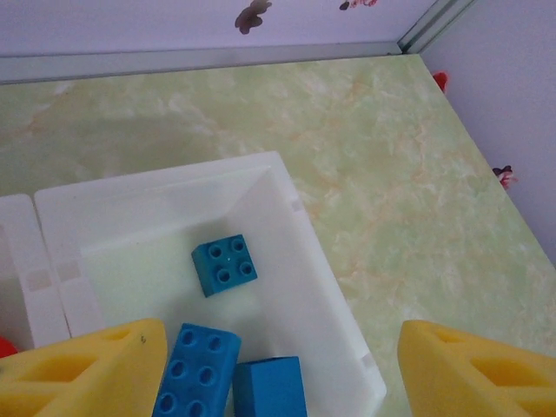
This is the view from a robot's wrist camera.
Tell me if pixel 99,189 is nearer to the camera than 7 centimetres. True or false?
False.

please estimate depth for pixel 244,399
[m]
About 0.19 metres.

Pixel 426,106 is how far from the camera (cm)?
About 46 centimetres.

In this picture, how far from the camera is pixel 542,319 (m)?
About 0.39 metres.

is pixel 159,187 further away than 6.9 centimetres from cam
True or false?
True.

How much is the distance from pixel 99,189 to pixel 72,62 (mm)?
About 169 millimetres.

